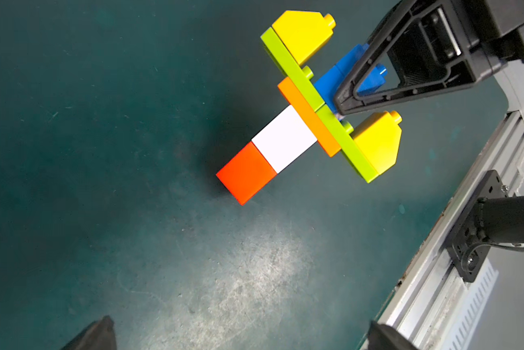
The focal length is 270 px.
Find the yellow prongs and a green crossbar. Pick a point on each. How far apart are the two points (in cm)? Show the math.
Yellow prongs: at (303, 34), depth ~ 17.9 cm
Green crossbar: at (292, 66), depth ~ 18.1 cm
Difference in the image plane ~ 2.0 cm
Depth difference = 18.1 - 17.9 = 0.2 cm
Straight-line distance = sqrt(difference in the image plane**2 + depth difference**2) = sqrt(2.0**2 + 0.2**2) = 2.0 cm
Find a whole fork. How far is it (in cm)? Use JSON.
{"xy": [286, 137], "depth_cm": 20.0}
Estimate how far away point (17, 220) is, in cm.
17.5
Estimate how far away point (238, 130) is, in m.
0.256
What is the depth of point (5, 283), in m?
0.168
